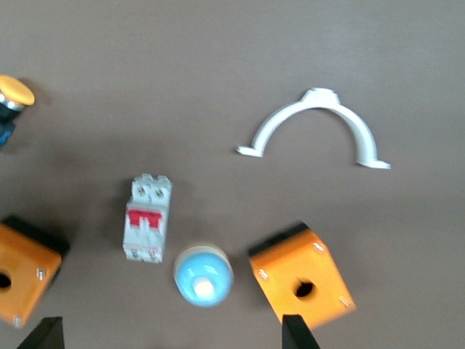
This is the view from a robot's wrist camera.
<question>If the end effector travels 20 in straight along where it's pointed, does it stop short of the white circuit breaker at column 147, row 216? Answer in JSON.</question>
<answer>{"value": false}</answer>
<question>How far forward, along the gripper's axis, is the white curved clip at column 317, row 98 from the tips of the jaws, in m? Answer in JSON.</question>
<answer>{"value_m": 0.219}</answer>
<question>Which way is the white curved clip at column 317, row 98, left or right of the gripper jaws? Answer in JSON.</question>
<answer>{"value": "right"}</answer>
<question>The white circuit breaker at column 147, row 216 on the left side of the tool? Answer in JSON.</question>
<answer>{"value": true}</answer>
